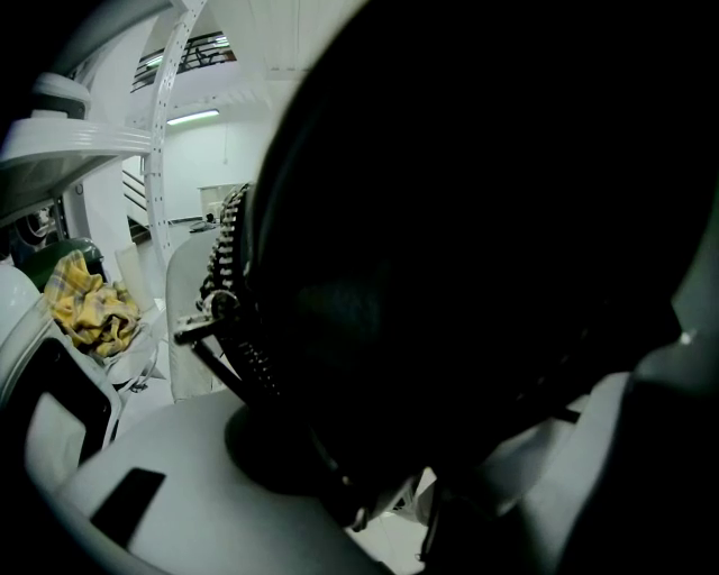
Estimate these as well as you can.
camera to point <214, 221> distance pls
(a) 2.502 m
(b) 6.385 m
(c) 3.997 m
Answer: a
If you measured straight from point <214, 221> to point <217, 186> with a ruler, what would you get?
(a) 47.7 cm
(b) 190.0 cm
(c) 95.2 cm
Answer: c
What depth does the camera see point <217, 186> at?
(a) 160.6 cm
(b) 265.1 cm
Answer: b
